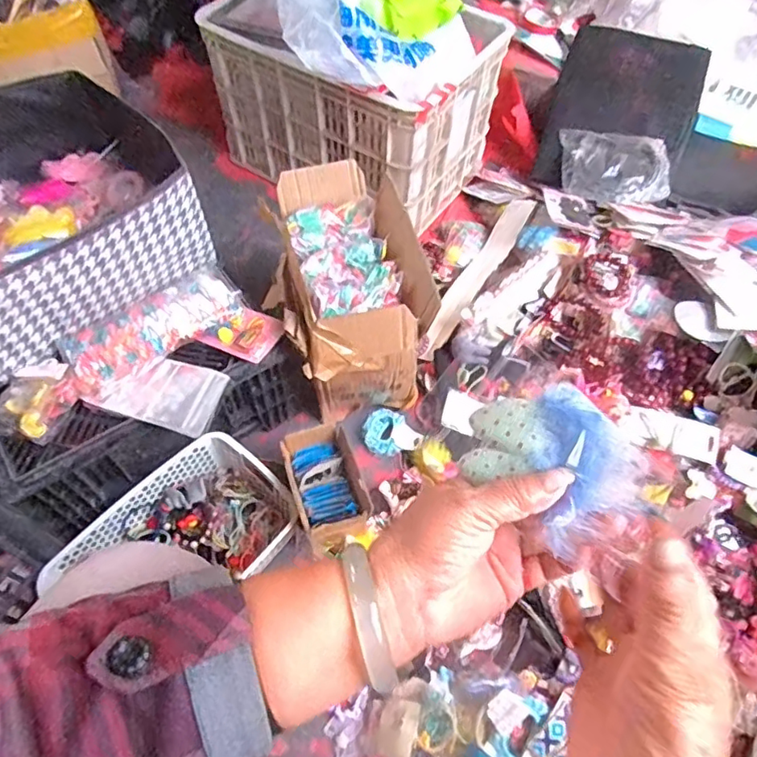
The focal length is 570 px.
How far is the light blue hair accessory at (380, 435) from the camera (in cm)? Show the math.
Edge pixels: (383, 407), (383, 457)
Physical span ~ 7.9 cm
Apparent span = 457 - 407 = 50 px
Depth = focal length * physical span / apparent span = 570 * 7.9 / 50 = 90.1 cm
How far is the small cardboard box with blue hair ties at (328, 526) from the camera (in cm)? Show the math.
Edge pixels: (293, 432), (338, 549)
Physical span ~ 17.2 cm
Apparent span = sqrt((338 - 293)**2 + (549 - 432)**2) = 125 px
Depth = focal length * physical span / apparent span = 570 * 17.2 / 125 = 78.4 cm
